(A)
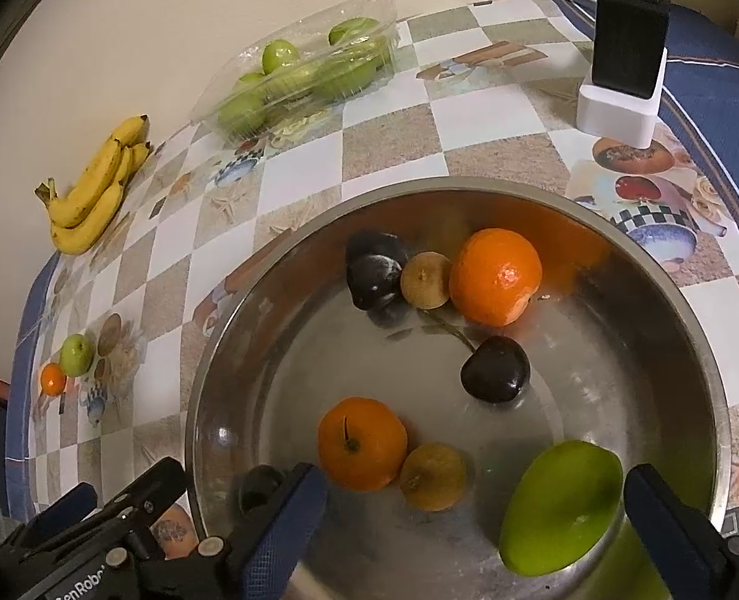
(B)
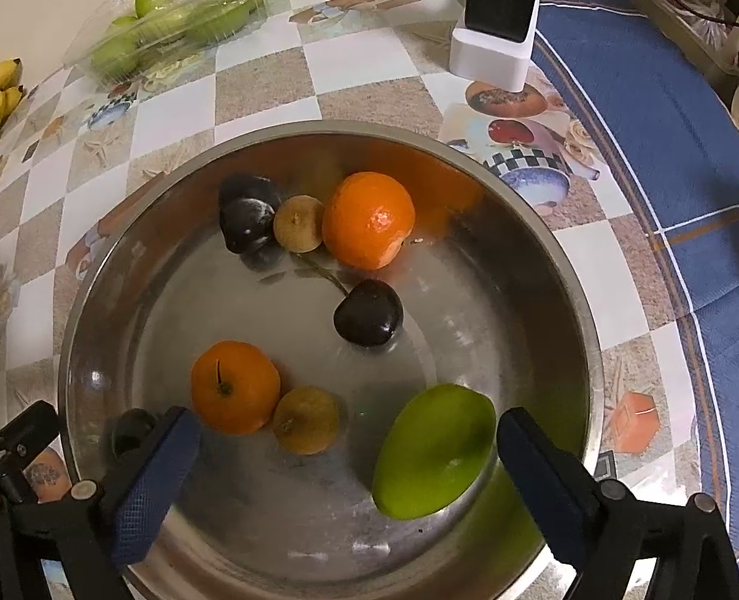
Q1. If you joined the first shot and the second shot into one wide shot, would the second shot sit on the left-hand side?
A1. No.

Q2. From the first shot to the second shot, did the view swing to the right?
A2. Yes.

